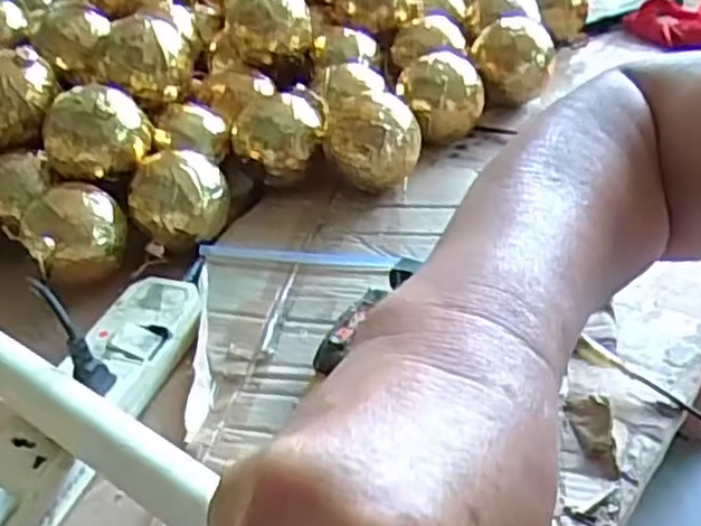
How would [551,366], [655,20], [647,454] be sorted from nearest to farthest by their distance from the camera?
[551,366]
[647,454]
[655,20]

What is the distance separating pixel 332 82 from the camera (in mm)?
699

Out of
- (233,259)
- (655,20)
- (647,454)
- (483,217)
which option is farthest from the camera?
(655,20)

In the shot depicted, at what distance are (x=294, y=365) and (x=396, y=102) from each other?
24.3 centimetres

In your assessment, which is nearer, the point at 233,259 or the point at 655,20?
the point at 233,259

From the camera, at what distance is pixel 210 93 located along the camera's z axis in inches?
28.99

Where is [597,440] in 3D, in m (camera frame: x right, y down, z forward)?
(0.132, 0.095, 0.444)

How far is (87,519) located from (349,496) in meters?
0.35

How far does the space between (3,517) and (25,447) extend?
5.0cm

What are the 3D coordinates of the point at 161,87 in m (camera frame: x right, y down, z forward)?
(-0.155, -0.144, 0.687)

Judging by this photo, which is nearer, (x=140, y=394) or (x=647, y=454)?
(x=647, y=454)

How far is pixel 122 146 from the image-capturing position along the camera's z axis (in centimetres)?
61.9

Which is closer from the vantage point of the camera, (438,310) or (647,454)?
(438,310)

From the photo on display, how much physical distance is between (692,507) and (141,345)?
0.95 m

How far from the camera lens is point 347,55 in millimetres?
774

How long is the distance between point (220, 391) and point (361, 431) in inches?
14.35

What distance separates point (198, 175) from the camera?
2.029ft

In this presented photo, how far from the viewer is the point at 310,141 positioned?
0.67 metres

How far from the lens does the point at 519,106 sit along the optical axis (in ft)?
2.54

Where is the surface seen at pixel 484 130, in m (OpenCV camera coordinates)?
(0.122, -0.120, 0.754)

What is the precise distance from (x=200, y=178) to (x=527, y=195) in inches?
15.34

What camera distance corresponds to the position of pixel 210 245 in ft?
2.04

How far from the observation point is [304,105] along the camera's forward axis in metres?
0.69
